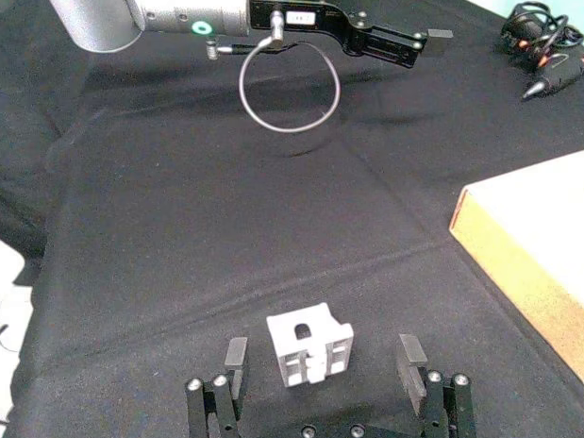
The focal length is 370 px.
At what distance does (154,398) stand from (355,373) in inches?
4.11

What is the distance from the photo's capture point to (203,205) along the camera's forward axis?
0.29 m

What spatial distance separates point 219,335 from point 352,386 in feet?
0.26

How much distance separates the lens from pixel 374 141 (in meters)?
0.34

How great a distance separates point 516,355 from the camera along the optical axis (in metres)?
0.20

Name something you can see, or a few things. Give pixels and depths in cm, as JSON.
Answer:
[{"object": "angle iron", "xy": [310, 349], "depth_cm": 16.7}]

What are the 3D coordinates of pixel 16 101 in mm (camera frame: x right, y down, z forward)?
(-592, -253, 797)

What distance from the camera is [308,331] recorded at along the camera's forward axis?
7.87 inches

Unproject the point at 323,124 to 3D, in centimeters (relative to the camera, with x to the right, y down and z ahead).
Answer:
(3.0, -9.1, 35.7)

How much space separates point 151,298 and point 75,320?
1.78 inches

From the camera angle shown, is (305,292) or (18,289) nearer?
(305,292)

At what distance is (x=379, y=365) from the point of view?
19.6 cm

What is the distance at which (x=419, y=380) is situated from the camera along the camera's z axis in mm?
137

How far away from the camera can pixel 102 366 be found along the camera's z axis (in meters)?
0.20

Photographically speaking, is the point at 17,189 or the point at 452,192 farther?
the point at 17,189

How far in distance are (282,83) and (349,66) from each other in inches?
3.46

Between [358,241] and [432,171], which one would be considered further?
[432,171]

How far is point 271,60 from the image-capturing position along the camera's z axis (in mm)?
453
